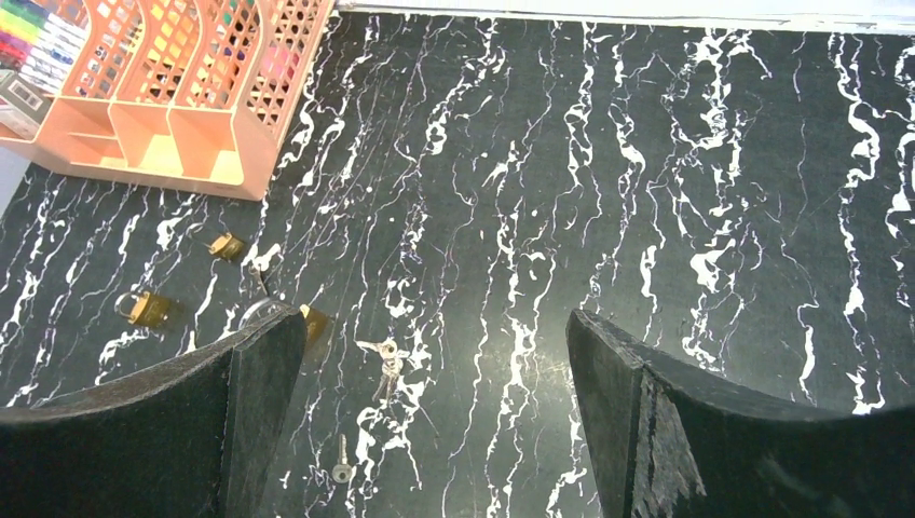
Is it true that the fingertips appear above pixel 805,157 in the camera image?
No
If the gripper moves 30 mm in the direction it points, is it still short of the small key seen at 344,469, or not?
Yes
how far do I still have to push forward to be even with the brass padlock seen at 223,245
10.5 in
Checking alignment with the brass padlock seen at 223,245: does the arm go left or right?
Left
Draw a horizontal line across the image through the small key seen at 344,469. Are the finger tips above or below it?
Above
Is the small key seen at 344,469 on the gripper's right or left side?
Left
